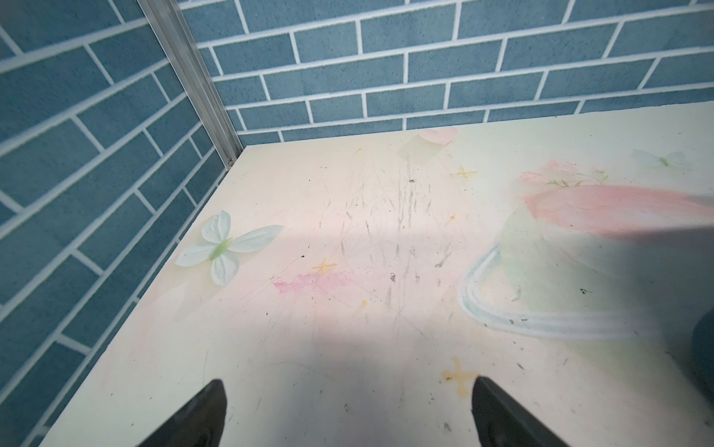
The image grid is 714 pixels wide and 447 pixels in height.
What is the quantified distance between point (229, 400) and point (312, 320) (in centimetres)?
7.6

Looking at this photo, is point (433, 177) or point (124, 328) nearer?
point (124, 328)

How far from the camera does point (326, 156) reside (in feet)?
1.22

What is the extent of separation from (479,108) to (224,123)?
42.2cm

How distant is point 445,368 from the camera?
169 mm

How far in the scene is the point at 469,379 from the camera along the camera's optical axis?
0.534ft

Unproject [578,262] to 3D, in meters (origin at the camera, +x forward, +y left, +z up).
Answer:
(0.204, -0.189, -0.014)

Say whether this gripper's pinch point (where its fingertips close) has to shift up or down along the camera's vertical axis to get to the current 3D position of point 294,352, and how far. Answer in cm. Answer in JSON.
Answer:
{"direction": "down", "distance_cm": 2.7}

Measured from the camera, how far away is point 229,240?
0.29m

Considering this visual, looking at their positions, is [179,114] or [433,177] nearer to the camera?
[433,177]

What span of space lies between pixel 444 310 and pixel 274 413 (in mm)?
140

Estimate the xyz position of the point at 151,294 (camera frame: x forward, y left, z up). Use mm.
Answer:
(257, 201, -47)

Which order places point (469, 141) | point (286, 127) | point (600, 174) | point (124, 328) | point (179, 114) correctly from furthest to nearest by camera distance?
point (286, 127), point (179, 114), point (469, 141), point (600, 174), point (124, 328)

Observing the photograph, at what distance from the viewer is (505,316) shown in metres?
0.18

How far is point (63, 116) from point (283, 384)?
32.4 centimetres

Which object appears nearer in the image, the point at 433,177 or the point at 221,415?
the point at 221,415

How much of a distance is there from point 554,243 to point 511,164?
0.12 metres

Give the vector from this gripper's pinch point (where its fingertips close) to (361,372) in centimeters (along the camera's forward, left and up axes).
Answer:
(8.1, -1.1, -3.3)

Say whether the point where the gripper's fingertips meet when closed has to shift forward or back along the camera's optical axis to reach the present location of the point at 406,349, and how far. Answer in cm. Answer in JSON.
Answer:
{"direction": "forward", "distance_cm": 8.6}

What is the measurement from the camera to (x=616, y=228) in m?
0.22

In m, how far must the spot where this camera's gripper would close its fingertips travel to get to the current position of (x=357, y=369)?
0.09

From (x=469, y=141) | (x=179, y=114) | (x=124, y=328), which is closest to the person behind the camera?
(x=124, y=328)

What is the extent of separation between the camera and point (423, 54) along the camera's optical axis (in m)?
0.34

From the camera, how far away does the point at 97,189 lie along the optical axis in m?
0.27

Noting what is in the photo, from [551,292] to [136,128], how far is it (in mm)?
473

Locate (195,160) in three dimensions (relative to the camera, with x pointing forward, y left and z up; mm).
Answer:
(392, 239, 123)

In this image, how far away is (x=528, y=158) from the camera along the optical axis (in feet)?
0.98
